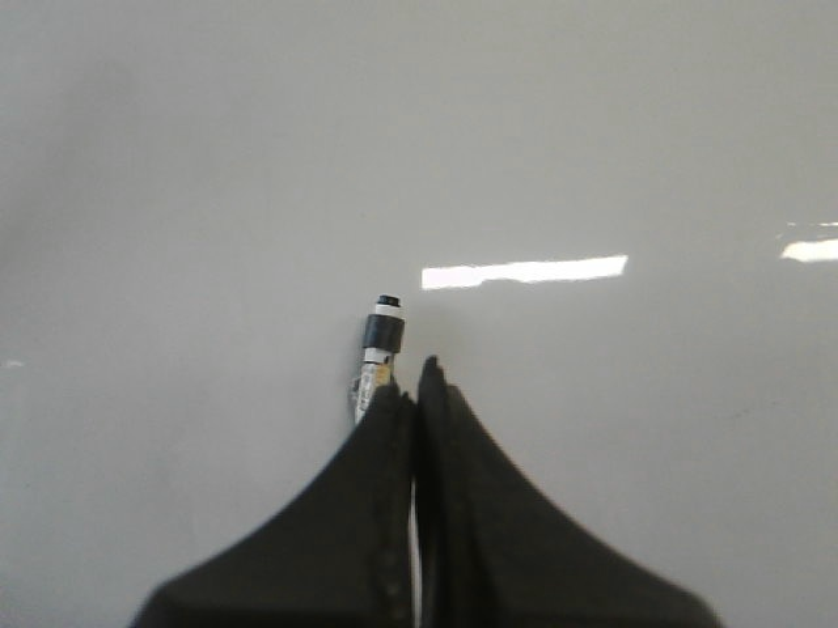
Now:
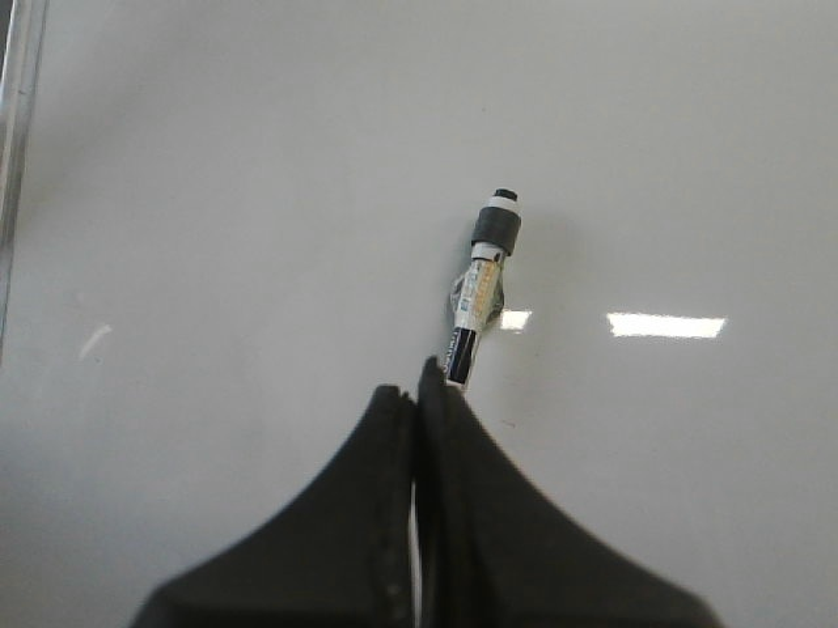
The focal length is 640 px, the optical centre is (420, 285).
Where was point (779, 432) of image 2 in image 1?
[631, 479]
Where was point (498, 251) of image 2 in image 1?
[387, 355]
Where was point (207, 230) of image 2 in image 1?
[110, 354]
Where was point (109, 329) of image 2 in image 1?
[26, 460]
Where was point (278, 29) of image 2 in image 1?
[158, 149]
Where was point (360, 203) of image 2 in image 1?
[256, 313]
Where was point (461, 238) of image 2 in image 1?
[353, 337]
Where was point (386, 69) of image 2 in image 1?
[268, 182]
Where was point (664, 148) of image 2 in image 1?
[524, 238]
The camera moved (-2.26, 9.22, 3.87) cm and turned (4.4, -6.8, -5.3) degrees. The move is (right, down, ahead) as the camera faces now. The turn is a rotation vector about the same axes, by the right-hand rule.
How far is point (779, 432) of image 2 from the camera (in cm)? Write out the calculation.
Same point in image 1: (631, 479)
Lens distortion: small
With the camera's turn undone = (631, 479) rotated by (-4.4, 6.8, 5.3) degrees = (703, 569)
Shift in y = 569 - 432 = 137 px
Pixels from centre = 569 - 285 = 284 px
Depth = (focal length × move down - pixels from centre × move ahead) / shift = (640 × 9.22 - 284 × 3.87) / 137 = (5900.8 - 1099.08) / 137 = 4801.72 / 137 = 35.0 cm
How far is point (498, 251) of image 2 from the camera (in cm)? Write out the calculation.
Same point in image 1: (387, 355)
Lens distortion: small
With the camera's turn undone = (387, 355) rotated by (-4.4, 6.8, 5.3) degrees = (454, 405)
Shift in y = 405 - 251 = 154 px
Pixels from centre = 405 - 285 = 120 px
Depth = (focal length × move down - pixels from centre × move ahead) / shift = (640 × 9.22 - 120 × 3.87) / 154 = (5900.8 - 464.4) / 154 = 5436.4 / 154 = 35.3 cm
